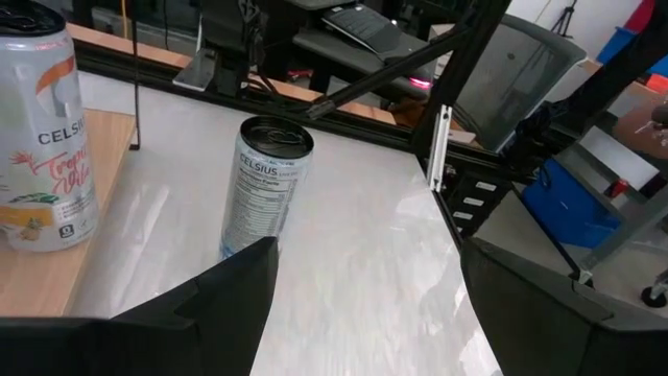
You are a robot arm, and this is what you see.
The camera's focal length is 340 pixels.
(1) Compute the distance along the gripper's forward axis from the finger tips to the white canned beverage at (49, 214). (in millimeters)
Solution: 100 millimeters
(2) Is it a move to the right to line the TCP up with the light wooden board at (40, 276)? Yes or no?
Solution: no
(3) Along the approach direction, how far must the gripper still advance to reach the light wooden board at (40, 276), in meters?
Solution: 0.093 meters
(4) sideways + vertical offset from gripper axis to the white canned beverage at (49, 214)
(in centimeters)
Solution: 19.6 centimeters left, 3.2 centimeters down
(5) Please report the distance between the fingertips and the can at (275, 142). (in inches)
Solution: 5.8 inches
